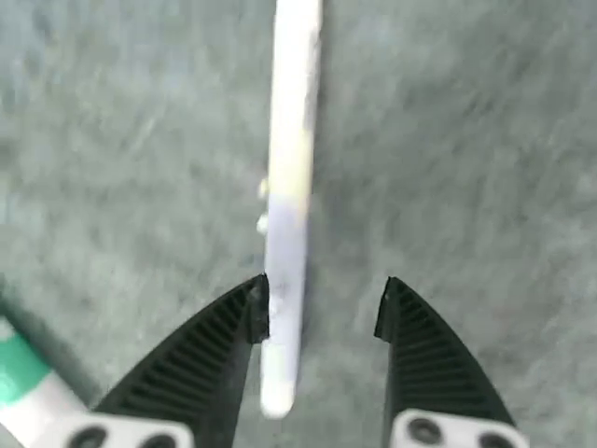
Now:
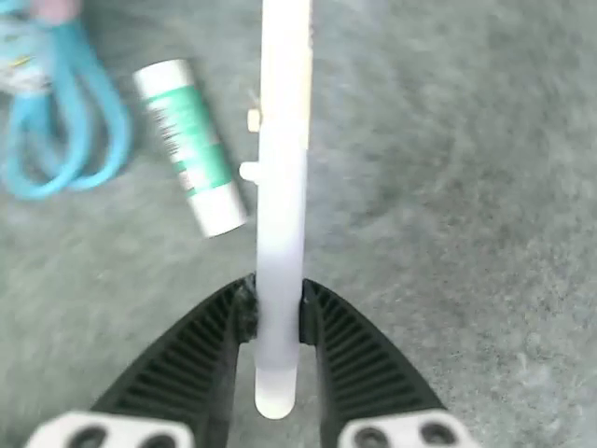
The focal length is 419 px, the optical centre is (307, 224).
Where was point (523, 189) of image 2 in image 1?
[503, 299]
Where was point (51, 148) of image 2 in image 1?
out of view
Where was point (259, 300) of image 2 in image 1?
moved
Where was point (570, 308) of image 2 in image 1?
out of view
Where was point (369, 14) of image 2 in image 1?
[181, 92]
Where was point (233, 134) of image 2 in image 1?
[32, 309]
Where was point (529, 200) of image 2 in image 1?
[515, 312]
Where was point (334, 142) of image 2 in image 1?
[185, 289]
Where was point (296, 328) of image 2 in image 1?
moved
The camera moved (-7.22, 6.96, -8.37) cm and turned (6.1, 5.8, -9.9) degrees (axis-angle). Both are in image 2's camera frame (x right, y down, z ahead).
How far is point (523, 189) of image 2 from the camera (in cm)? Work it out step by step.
Match in image 1: (503, 299)
Lens distortion: small
Corrected for the turn = (503, 299) rotated by (-6.1, -5.8, 9.9) degrees = (439, 371)
Shift in y = 371 - 189 = 182 px
Pixels from centre = 371 - 224 = 147 px
Depth = (focal length × move down - pixels from centre × move ahead) / shift = (419 × 6.96 - 147 × (-8.37)) / 182 = (2916.24 - (-1230.39)) / 182 = 4146.63 / 182 = 22.8 cm
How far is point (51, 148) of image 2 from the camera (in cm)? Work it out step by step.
Match in image 1: out of view, so can't triangulate
Depth ≈ 20.4 cm
